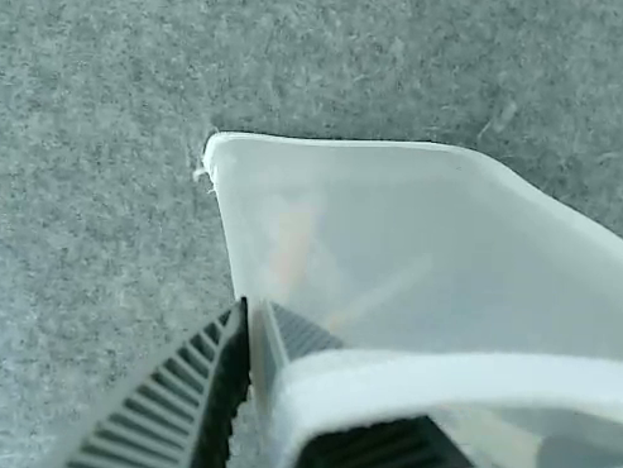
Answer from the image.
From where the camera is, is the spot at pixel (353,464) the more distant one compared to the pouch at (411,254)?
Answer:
No.
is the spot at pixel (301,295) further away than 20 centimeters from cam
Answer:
Yes.
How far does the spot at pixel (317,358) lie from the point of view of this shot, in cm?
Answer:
10.5 centimeters.
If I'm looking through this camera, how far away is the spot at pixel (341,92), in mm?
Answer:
276 millimeters.
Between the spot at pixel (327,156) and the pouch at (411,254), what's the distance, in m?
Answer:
0.062 meters.
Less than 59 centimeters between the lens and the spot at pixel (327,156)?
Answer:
Yes.
